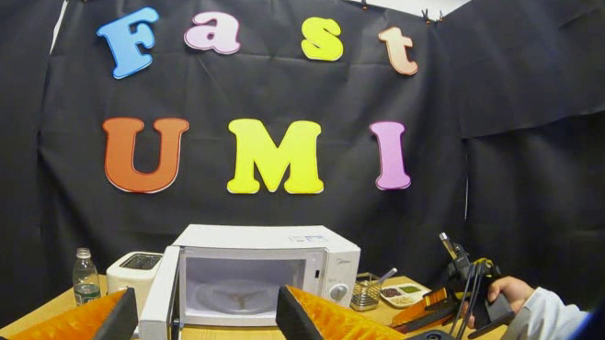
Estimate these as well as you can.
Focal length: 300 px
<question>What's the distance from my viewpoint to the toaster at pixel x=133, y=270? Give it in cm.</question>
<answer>Maybe 51.3 centimetres.</answer>
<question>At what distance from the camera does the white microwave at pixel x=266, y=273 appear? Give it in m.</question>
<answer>Around 0.631 metres.</answer>
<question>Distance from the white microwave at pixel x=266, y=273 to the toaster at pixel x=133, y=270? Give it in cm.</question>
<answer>It's about 29.5 centimetres.</answer>
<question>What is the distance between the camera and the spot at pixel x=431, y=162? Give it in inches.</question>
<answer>It's roughly 43.5 inches from the lens.</answer>
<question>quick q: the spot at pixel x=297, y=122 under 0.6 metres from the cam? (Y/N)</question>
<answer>N.</answer>
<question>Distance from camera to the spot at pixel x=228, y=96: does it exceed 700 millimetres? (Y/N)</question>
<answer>Y.</answer>
